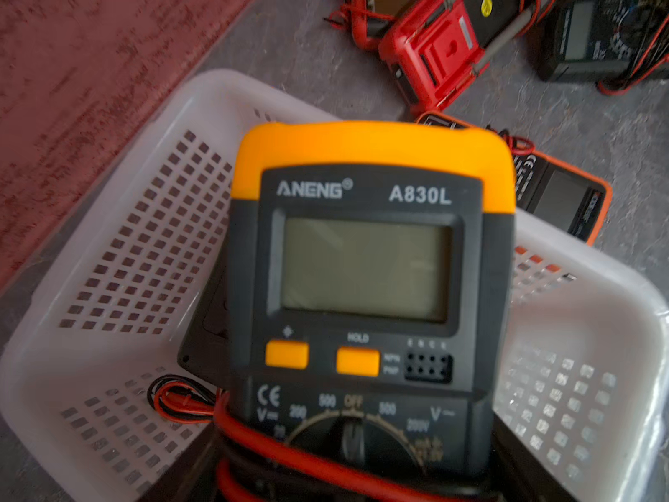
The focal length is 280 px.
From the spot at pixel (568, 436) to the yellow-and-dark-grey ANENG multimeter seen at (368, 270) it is 18.4 centimeters.
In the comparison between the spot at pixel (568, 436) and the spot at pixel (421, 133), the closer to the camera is the spot at pixel (421, 133).
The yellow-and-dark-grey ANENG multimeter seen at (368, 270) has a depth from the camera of 6.5 centimeters.
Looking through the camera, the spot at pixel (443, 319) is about 6.3 centimeters away.
